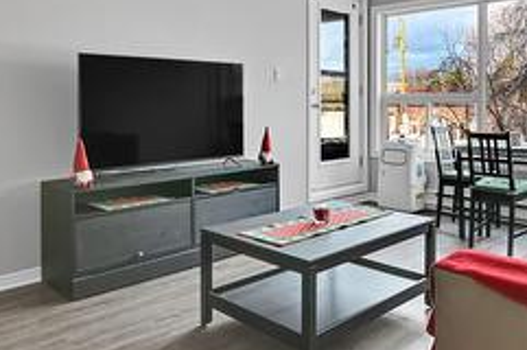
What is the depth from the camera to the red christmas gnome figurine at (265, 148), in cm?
410.5
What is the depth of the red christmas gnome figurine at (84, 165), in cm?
301.2
